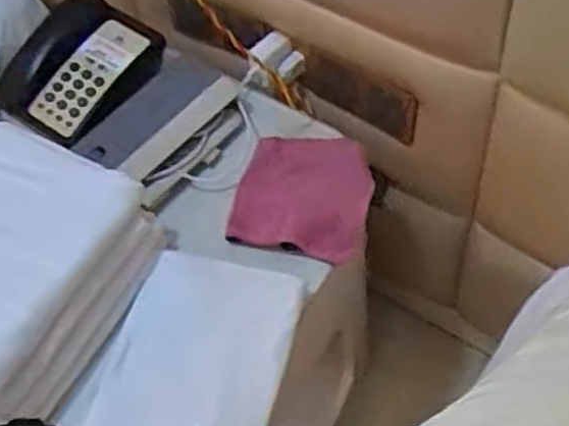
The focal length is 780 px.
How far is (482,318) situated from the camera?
127.9cm

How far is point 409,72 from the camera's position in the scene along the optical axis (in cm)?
104.6

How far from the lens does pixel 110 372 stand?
90.3 cm

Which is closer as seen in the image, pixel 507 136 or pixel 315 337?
pixel 507 136

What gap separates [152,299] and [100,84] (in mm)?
324

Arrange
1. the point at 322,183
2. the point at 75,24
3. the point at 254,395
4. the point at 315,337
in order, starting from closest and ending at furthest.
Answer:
1. the point at 254,395
2. the point at 322,183
3. the point at 75,24
4. the point at 315,337

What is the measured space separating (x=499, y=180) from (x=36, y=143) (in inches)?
24.33

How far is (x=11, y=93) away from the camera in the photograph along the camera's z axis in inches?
44.42

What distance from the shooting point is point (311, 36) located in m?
1.079

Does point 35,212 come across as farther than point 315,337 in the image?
No

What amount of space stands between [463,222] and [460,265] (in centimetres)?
9.0

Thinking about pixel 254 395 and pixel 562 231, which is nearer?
pixel 254 395

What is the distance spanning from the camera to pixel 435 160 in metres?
1.144

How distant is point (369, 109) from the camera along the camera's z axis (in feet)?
3.731

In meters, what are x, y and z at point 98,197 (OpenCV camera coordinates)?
(-0.204, -0.016, 0.885)

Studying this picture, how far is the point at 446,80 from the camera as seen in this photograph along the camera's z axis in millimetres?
1022

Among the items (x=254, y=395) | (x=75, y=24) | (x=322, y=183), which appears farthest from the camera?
(x=75, y=24)

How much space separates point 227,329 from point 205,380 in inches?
2.54

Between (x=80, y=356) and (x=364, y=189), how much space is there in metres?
0.393

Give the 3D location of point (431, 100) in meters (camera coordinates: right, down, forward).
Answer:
(0.199, -0.150, 1.063)

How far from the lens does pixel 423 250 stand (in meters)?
1.271

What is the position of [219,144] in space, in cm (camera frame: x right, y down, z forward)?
(-8.4, -8.8, 105.0)

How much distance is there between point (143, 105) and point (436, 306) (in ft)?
1.956
